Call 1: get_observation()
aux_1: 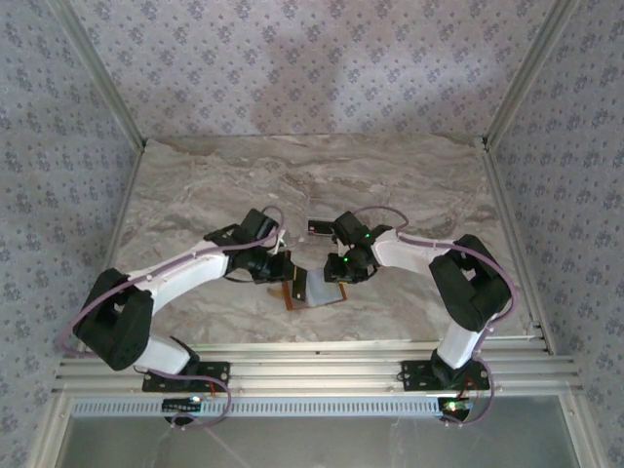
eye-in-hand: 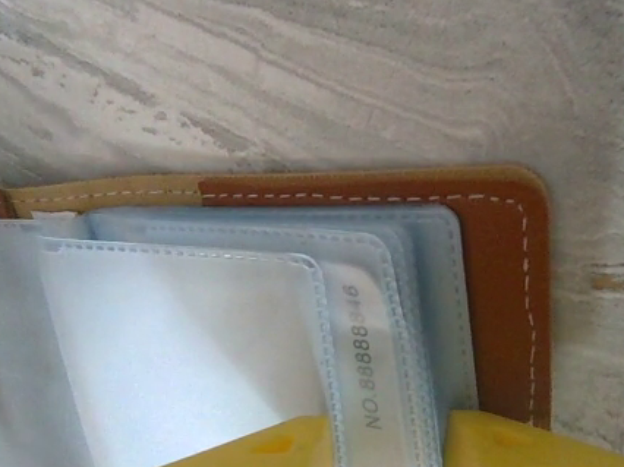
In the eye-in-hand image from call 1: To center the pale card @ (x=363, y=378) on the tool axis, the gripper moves 0.2 inches left and 0.6 inches up.
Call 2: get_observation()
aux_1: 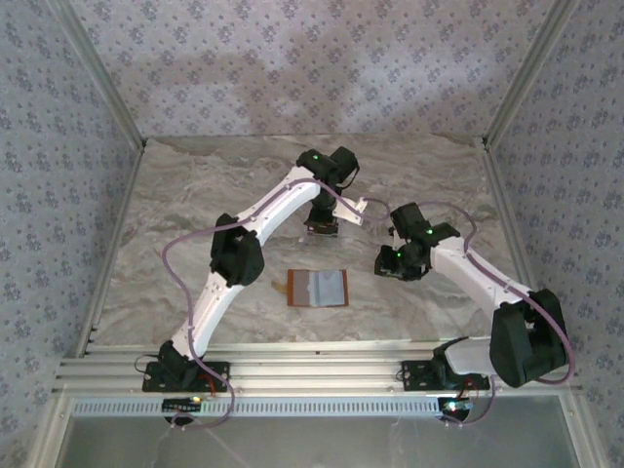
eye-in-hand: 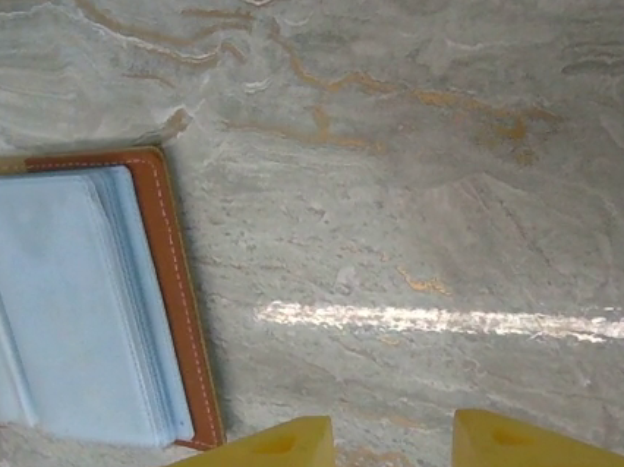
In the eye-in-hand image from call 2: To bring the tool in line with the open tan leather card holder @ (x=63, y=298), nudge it left.
